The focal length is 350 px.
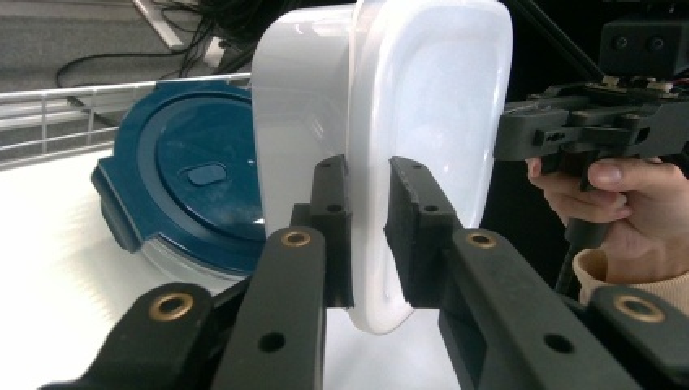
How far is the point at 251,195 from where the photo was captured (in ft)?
0.697

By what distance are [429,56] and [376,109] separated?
47mm

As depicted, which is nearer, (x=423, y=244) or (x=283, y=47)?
(x=423, y=244)

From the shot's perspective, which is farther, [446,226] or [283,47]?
[283,47]

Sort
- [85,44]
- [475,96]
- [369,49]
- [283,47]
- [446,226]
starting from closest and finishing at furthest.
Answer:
[446,226], [369,49], [283,47], [475,96], [85,44]

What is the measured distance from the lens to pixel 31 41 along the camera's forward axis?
1.310 metres

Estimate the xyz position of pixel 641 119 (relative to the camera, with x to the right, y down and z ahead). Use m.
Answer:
(0.147, -0.038, 0.173)

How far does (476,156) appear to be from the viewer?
0.181m

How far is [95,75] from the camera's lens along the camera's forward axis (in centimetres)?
136.9

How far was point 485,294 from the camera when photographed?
61 mm

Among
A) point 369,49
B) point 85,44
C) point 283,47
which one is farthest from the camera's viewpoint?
point 85,44

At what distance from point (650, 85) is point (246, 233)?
0.826 feet

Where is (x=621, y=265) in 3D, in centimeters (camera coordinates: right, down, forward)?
(20.1, 5.1, 25.4)

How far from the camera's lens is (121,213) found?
0.170 m

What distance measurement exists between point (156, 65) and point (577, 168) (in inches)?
70.01

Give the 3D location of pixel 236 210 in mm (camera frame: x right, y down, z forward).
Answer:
(-62, 9, 201)

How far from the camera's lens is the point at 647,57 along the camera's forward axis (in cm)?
20.4

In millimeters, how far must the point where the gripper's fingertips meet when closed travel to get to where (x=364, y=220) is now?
10

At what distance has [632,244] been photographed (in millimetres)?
239

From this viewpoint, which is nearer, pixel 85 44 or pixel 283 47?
pixel 283 47

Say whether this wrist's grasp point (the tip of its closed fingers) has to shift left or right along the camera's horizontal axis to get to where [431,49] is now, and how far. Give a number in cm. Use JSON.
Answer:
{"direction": "right", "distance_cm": 2.4}

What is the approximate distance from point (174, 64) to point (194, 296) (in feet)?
6.167

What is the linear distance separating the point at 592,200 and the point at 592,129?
63 millimetres

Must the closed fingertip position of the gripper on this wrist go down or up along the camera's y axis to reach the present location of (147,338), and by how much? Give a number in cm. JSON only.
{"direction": "down", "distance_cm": 1.9}

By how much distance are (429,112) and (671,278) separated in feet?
0.750

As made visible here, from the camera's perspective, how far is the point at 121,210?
0.556ft

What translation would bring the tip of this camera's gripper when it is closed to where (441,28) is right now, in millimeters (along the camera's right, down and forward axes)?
(27, -65, 21)
